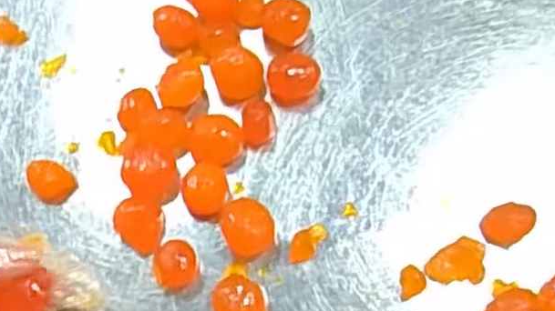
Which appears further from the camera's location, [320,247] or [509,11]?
[509,11]

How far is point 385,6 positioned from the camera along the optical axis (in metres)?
0.463

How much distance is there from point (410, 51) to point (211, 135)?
0.136m

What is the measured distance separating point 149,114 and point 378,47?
0.487 ft

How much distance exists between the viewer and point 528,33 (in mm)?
454

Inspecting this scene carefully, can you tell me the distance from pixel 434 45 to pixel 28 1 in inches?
10.37

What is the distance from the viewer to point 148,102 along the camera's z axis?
0.428 m

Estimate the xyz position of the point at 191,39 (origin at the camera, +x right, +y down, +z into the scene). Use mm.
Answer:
(-54, -73, 449)

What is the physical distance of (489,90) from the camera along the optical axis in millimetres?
443

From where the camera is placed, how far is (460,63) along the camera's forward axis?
1.474 feet

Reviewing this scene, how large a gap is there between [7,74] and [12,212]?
0.091 metres

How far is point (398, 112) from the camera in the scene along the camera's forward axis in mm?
440

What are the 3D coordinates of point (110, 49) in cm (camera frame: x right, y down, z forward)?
(-10.6, -6.7, 45.3)

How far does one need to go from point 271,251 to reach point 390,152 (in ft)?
0.304

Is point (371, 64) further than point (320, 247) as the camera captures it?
Yes

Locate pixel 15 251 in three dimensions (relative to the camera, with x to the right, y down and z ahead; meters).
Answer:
(-0.126, 0.046, 0.344)

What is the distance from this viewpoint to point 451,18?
458 mm

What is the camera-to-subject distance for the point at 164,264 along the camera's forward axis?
0.400 m

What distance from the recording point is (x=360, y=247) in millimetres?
410

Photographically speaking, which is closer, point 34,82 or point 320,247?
point 320,247

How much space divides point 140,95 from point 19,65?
87 millimetres
